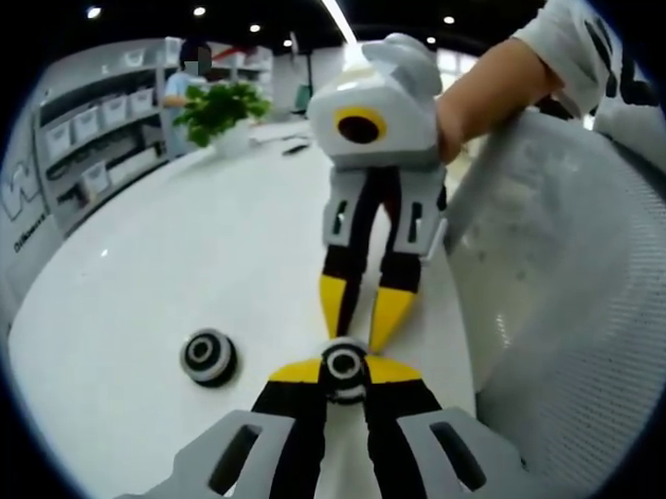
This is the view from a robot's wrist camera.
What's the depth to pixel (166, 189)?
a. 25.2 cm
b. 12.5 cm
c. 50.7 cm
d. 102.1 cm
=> c.
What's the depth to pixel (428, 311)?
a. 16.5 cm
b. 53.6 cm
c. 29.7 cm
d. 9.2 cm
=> a.
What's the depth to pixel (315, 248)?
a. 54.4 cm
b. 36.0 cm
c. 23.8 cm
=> c.
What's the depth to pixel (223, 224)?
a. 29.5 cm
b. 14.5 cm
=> a.
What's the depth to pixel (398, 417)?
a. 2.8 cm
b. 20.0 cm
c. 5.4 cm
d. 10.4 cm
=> c.
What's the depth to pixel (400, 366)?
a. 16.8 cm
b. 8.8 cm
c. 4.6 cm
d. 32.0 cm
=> b.
